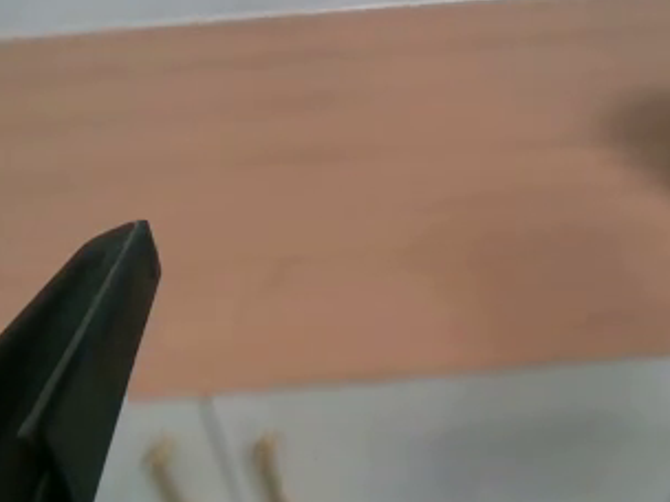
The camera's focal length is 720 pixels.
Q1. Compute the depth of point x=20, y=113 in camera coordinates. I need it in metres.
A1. It's 0.791 m away.

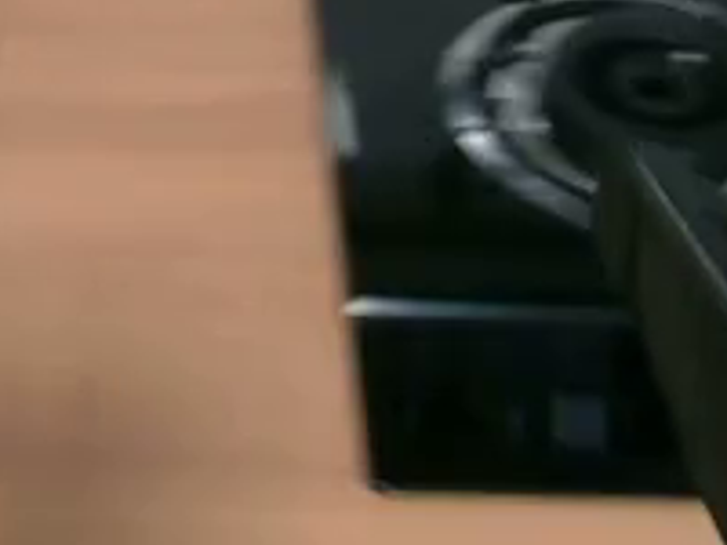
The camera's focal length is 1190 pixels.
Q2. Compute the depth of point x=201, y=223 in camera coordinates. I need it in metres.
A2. It's 0.643 m away.

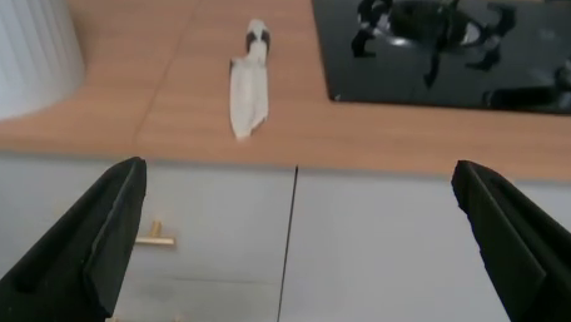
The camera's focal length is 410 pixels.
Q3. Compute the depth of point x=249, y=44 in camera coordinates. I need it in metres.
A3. It's 0.545 m away.

